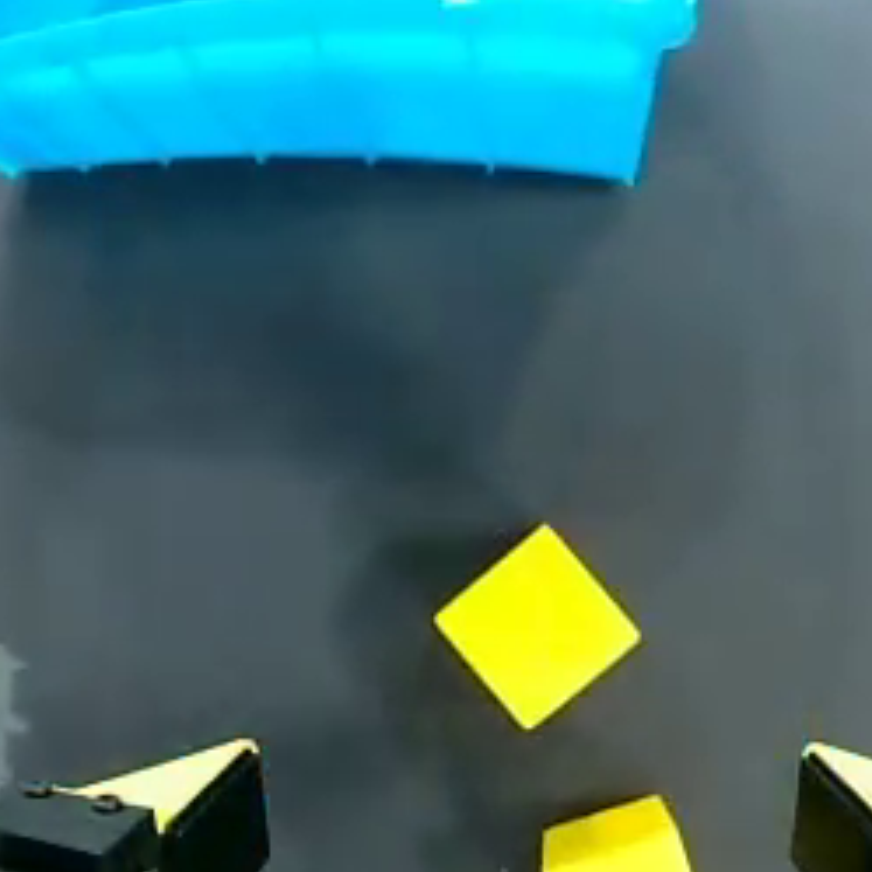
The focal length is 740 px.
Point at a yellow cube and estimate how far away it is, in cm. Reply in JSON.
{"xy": [537, 628], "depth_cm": 14.3}
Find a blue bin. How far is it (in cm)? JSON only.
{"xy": [92, 33], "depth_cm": 12.6}
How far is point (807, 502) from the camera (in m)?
0.176
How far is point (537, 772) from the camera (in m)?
0.170
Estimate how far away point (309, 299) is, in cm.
18.8
